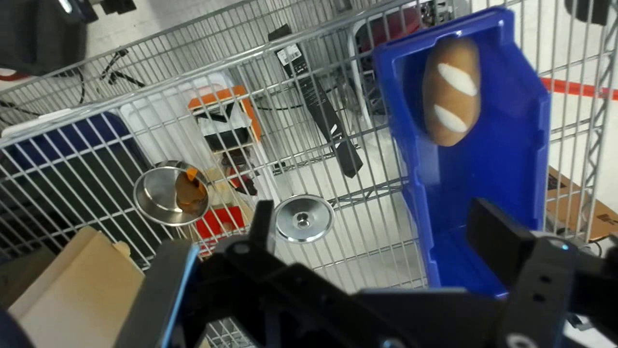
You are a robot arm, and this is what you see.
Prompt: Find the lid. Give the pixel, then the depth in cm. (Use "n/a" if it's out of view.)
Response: (294, 224), 54.9 centimeters

